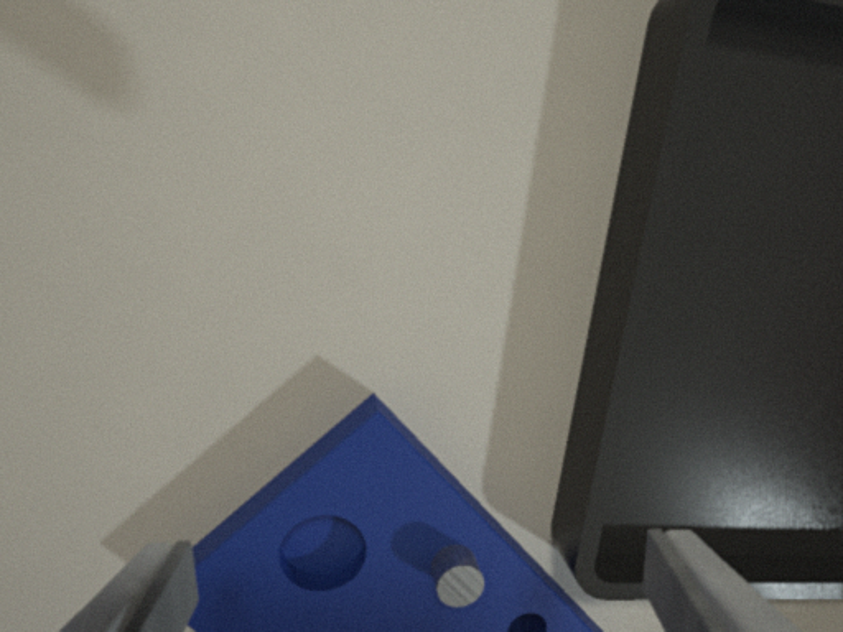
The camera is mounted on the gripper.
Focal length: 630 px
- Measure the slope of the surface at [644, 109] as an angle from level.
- 90°
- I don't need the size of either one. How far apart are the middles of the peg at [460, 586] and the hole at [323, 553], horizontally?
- 34 millimetres
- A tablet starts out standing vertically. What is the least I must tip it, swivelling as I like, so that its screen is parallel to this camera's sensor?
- 72°
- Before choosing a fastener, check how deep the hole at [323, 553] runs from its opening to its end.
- 7 millimetres
